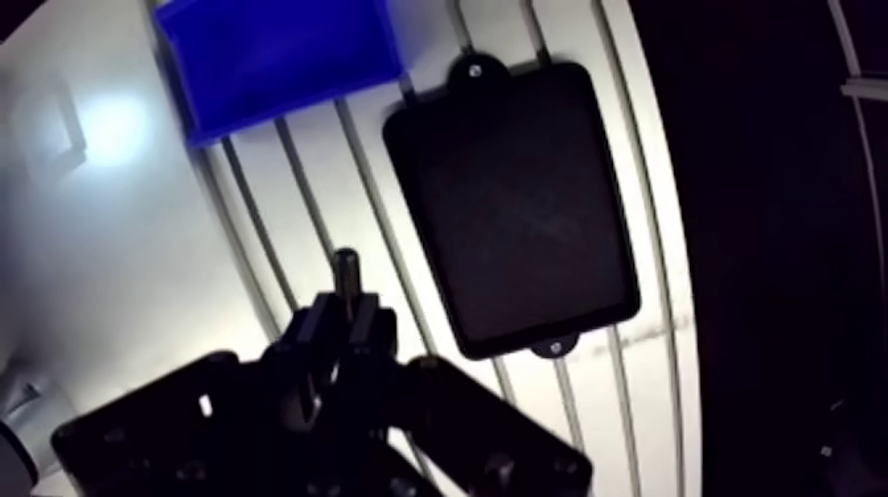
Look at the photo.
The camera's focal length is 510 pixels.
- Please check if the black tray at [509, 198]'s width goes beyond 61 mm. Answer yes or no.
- Yes
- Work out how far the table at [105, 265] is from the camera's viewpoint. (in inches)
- Estimated at 15.9 in.
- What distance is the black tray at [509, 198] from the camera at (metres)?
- The black tray at [509, 198] sits about 0.362 m away.
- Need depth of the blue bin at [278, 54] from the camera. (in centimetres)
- Approximately 33.9 cm.
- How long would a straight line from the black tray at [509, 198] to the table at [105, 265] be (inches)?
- I get 14.7 in.
